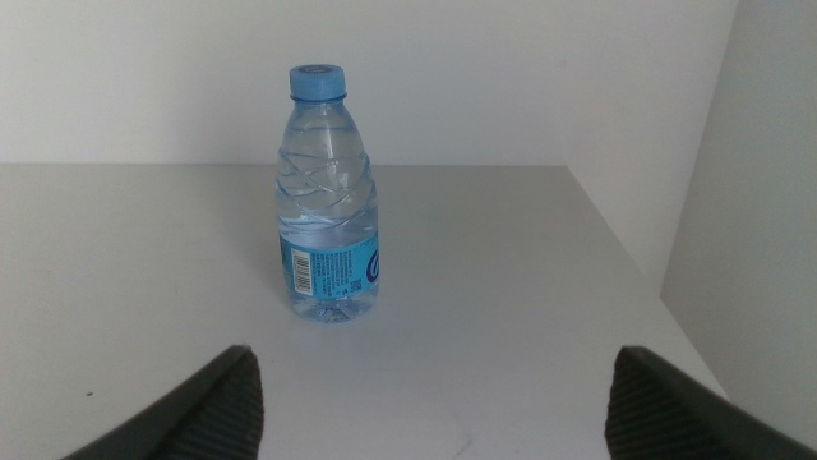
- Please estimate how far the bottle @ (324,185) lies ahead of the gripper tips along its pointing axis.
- Around 23.8 centimeters forward.
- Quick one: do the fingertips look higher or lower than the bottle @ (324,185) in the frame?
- The fingertips are lower in the frame.
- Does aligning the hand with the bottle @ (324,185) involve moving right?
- Nope.
